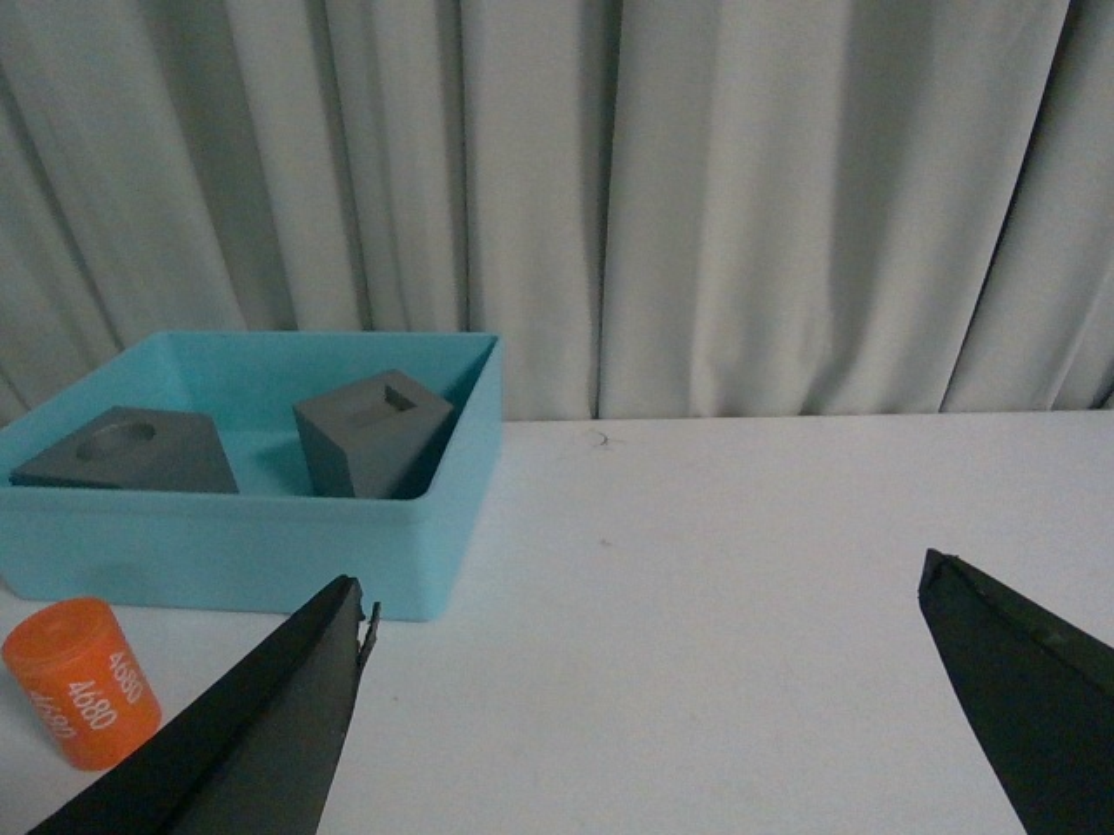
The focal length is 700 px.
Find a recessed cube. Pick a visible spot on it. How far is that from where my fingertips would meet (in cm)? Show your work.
Where the fingertips would meet: pixel (612, 581), depth ≈ 10.0 cm
Recessed cube: pixel (369, 434), depth ≈ 48.3 cm
Forward = object depth − fingertip depth = 48.3 − 10.0 = 38.3 cm
Right of the fingertips ≈ -13.9 cm
Down from the fingertips ≈ -1.7 cm
Distance = √(forward² + right² + down²) = √(38.3² + (-13.9)² + (-1.7)²) = 40.8 cm
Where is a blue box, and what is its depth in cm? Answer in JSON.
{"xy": [404, 561], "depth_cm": 40.9}
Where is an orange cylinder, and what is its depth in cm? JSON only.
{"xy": [72, 660], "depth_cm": 32.8}
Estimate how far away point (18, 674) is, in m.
0.327
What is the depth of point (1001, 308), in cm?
58.7
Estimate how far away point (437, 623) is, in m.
0.447
